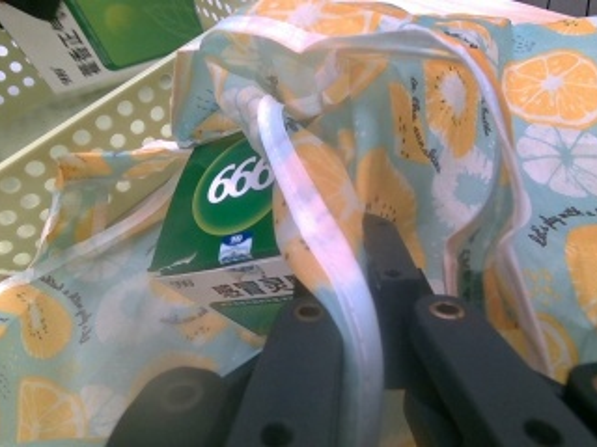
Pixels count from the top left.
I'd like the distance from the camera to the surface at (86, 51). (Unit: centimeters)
Somewhere near 35.3cm.

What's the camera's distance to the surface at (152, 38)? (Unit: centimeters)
Roughly 36.1cm.

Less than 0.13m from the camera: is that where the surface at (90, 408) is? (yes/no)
no

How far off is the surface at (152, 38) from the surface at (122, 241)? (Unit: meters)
Around 0.208m.

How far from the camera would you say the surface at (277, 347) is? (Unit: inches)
Somewhere near 2.5in.

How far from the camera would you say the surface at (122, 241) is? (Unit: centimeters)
Around 25.0cm.

